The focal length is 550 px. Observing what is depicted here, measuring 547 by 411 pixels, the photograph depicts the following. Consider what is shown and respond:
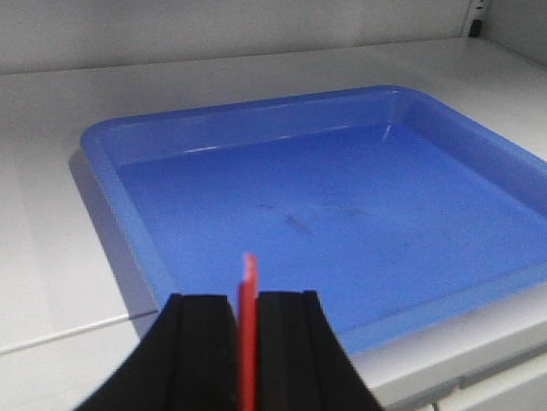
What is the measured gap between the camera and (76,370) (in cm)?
26.8

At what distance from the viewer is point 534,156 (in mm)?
442

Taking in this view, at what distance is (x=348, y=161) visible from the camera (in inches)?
18.16

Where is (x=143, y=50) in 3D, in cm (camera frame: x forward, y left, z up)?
(59.2, 14.3, 17.1)

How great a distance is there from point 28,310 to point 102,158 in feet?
0.381

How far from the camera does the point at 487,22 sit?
0.795 m

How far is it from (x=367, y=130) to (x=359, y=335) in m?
0.284

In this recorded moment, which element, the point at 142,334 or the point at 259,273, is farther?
the point at 259,273

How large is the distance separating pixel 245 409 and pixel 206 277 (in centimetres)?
24.2

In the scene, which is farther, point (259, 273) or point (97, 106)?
point (97, 106)

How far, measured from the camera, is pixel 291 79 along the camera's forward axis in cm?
60.4

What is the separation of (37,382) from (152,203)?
0.485 feet

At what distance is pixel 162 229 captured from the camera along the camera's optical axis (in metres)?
0.354

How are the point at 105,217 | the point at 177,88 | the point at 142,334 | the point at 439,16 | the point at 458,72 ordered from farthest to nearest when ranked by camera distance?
the point at 439,16, the point at 458,72, the point at 177,88, the point at 105,217, the point at 142,334

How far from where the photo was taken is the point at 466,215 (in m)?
0.416

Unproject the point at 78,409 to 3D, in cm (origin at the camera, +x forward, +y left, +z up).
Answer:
(7.8, 2.8, -2.9)

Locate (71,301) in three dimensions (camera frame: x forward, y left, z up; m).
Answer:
(0.302, 0.113, -0.054)

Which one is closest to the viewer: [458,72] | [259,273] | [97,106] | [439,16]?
[259,273]

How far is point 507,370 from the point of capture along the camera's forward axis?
38.4 centimetres

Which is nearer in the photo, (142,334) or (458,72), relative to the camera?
(142,334)

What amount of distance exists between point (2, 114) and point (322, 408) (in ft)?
1.517

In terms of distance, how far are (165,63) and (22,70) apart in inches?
5.81

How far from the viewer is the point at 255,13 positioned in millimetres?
634
